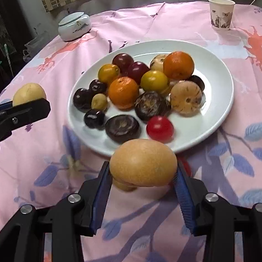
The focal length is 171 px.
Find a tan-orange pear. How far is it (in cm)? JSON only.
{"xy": [143, 161], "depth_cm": 9.4}
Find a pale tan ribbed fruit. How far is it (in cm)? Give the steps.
Location: (185, 97)
Edge pixels: (170, 98), (201, 98)
Size in pixels = 201 - 170 = 31 px
True size ≈ 4.0 cm
Depth = focal length * true size / size in pixels = 171 * 4.0 / 31 = 22.1 cm
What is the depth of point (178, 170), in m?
0.10
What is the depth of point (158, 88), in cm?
23.5
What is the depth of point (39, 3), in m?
1.02
